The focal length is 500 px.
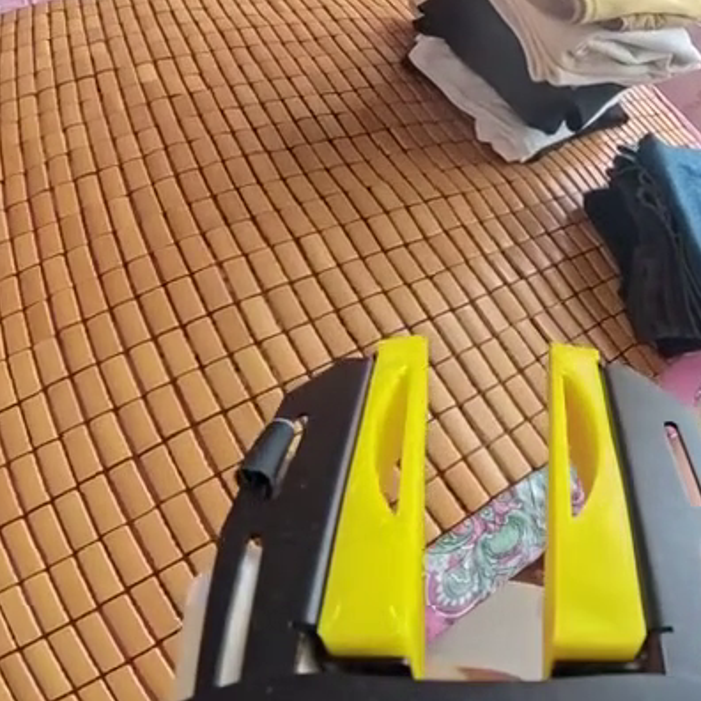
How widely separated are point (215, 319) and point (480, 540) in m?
0.28

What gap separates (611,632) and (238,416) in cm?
34.8

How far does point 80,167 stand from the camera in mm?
475

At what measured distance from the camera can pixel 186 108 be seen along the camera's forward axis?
0.54 metres

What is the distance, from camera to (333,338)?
1.410ft

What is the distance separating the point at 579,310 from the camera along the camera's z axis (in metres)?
0.50

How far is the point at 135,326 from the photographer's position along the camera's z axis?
0.40 m

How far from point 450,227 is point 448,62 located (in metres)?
0.28

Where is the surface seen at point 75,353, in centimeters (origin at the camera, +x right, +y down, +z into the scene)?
(-22.2, 0.3, 38.2)

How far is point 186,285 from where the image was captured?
431 mm

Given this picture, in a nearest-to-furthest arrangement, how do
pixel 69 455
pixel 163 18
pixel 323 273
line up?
pixel 69 455
pixel 323 273
pixel 163 18

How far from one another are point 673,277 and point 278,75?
54.4 cm

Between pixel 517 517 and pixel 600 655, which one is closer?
pixel 600 655

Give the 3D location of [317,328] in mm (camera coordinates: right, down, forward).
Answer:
(-28, -19, 432)

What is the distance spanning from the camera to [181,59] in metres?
0.59

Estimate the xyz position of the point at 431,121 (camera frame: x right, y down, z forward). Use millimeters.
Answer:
(92, -299, 610)

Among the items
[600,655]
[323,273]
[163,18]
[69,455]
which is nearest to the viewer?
[600,655]

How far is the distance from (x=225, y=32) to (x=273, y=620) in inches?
30.14

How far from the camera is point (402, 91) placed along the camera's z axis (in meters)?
0.63

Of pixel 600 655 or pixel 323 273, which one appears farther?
pixel 323 273

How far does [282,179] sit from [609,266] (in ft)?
1.28

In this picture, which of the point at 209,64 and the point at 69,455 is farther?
the point at 209,64

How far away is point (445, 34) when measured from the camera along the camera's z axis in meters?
0.60
